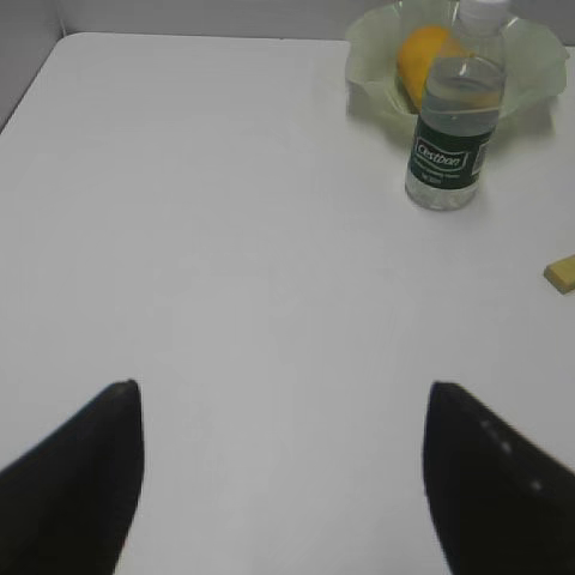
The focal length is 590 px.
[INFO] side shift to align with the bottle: 133 mm right
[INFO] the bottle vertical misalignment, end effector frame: 19 mm up
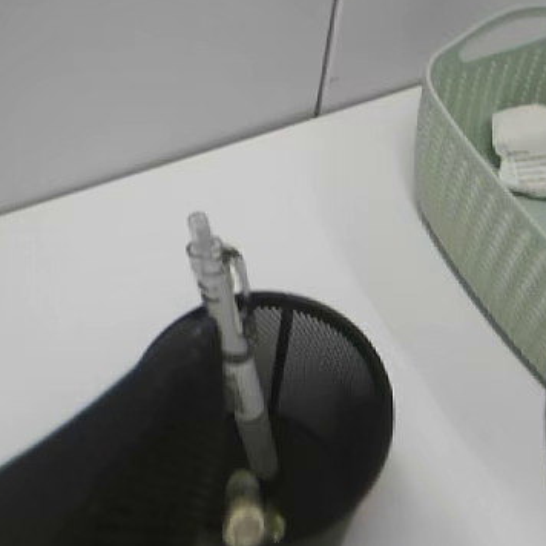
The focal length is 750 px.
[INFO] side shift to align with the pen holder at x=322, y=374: 20 mm left
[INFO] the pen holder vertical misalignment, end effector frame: 100 mm down
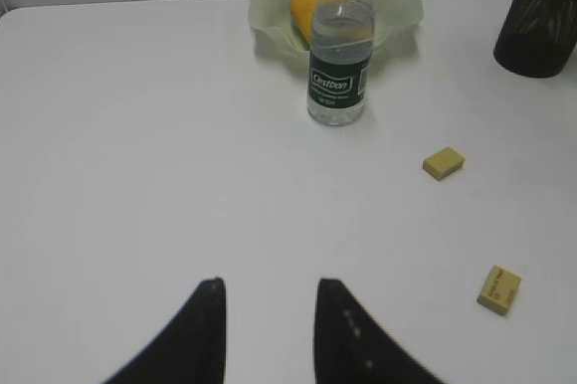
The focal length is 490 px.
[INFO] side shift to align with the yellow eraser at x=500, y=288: 176 mm right
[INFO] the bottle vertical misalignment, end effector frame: 55 mm up
